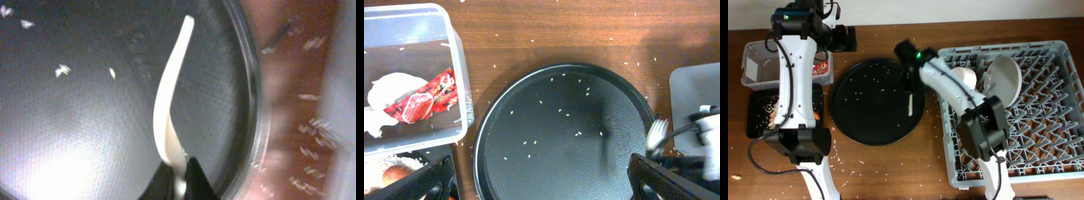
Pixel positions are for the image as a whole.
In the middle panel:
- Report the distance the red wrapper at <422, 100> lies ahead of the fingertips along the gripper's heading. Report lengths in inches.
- 8.2 in
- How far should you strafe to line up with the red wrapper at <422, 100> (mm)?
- 207 mm left
